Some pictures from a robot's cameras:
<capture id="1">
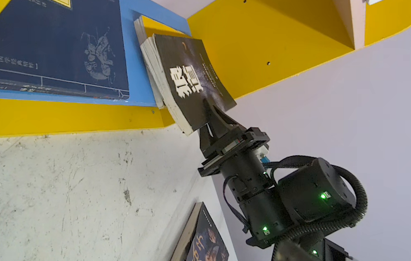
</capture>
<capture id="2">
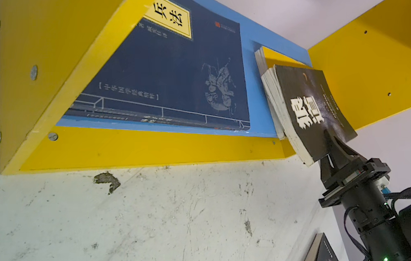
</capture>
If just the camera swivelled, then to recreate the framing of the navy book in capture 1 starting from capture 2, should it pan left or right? right
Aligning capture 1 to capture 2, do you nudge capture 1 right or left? right
